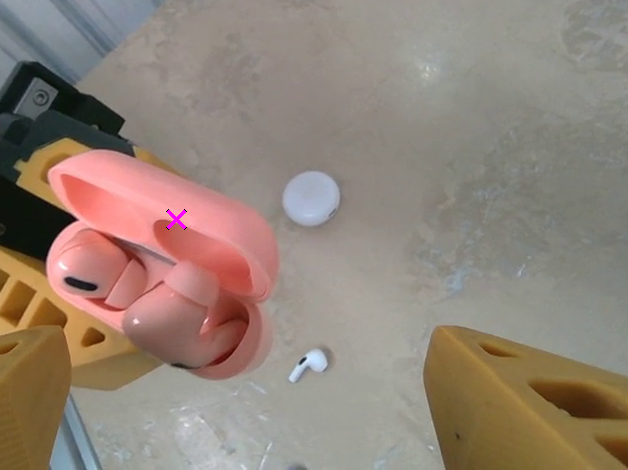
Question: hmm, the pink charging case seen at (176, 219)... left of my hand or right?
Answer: From what I can see, left.

